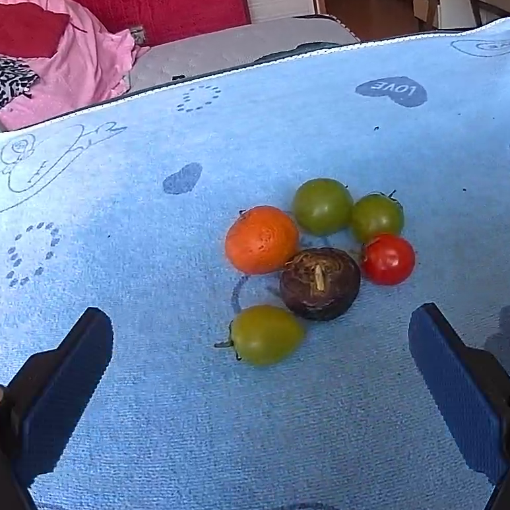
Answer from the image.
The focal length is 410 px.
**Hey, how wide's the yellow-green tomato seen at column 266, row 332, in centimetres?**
Looks like 3.0cm.

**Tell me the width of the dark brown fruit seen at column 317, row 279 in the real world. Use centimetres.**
About 3.9cm across.

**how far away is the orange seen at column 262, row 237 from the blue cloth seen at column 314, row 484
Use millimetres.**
I'd say 121mm.

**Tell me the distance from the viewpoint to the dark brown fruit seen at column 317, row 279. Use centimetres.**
18.4cm or so.

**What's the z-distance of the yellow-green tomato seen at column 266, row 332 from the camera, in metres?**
Somewhere near 0.169m.

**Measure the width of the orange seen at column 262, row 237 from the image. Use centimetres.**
Close to 3.8cm.

